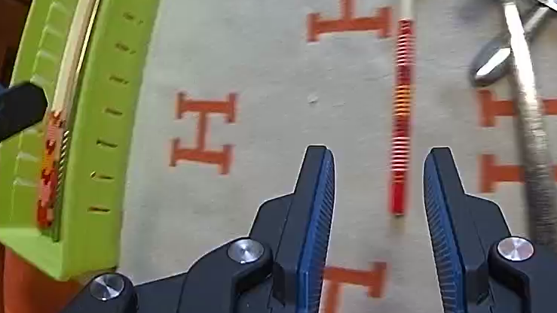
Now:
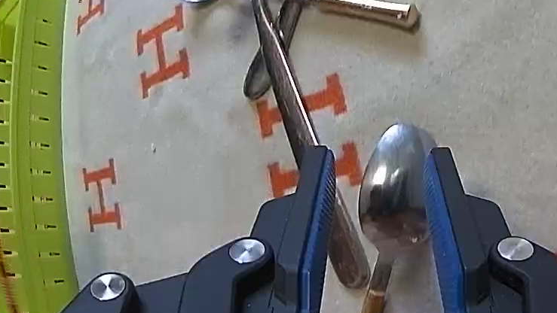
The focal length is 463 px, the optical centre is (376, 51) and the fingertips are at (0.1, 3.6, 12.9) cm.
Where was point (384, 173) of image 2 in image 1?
out of view
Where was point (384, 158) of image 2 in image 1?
out of view
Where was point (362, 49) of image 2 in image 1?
out of view
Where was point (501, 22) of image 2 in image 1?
out of view
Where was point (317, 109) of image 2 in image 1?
[554, 115]
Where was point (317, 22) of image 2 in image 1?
out of view
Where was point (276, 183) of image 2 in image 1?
[488, 175]
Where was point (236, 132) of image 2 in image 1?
[447, 112]
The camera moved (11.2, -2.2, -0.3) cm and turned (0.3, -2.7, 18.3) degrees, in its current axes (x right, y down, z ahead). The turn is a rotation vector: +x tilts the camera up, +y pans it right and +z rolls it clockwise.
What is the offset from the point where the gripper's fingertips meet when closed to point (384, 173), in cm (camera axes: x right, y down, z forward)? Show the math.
In image 1: out of view, so can't triangulate
Depth ≈ 15.0 cm
Right of the camera ≈ 0.2 cm
Down from the camera ≈ 4.1 cm
Offset = (right, down, depth) − fingertips = (0.2, 4.1, 15.0) − (0.1, 3.6, 12.9) = (0.1, 0.5, 2.1) cm
If I closed now, would that point be between the fingertips? no
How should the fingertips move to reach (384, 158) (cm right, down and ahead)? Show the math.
In image 1: out of view, so can't triangulate
Depth ≈ 15.3 cm
Right of the camera = (x − centre x) × depth ÷ focal length = (384 − 376) × 15.3 ÷ 463 = 0.3 cm
Down from the camera = (y − centre y) × depth ÷ focal length = (158 − 51) × 15.3 ÷ 463 = 3.5 cm
Offset = (right, down, depth) − fingertips = (0.3, 3.5, 15.3) − (0.1, 3.6, 12.9) = (0.2, -0.1, 2.4) cm
If I closed now, would that point be between the fingertips? no
